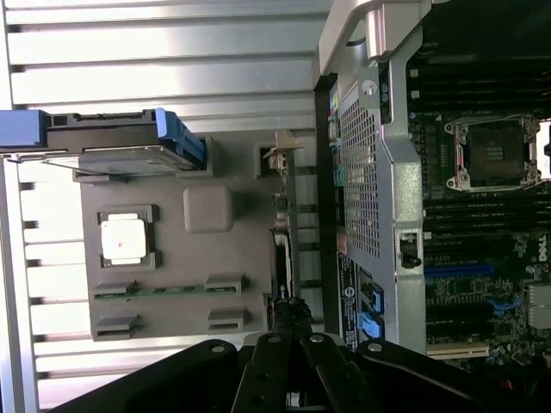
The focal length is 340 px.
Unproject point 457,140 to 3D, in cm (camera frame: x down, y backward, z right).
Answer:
(-7.0, -33.8, 18.4)

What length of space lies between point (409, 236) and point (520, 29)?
0.214m

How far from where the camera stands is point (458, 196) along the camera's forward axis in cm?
34.1

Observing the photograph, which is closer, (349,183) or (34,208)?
(349,183)

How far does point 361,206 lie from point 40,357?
36.3cm

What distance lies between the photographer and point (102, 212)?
334mm

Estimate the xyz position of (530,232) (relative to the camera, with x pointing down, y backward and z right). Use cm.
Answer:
(2.3, -34.2, 26.2)

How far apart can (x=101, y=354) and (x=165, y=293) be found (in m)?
0.107

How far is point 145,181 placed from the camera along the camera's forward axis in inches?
13.51

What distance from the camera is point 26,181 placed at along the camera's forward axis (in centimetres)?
34.8

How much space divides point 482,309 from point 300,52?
32.6 centimetres

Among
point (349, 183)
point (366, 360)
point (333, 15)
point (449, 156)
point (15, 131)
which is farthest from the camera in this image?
point (449, 156)

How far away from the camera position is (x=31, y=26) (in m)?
0.345

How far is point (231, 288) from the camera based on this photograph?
0.330 m

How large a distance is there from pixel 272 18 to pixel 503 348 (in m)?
0.418

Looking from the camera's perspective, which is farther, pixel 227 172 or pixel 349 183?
pixel 227 172

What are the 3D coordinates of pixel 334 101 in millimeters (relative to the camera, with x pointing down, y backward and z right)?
(-101, -315, 56)

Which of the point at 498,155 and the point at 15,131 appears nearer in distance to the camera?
the point at 15,131

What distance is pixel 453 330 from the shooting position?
0.346m

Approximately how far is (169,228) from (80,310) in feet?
0.424

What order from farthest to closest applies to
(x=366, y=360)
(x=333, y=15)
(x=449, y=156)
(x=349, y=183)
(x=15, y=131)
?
(x=449, y=156) > (x=349, y=183) > (x=333, y=15) > (x=15, y=131) > (x=366, y=360)

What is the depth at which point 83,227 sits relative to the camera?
0.344 meters

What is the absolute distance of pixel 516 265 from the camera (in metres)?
0.346
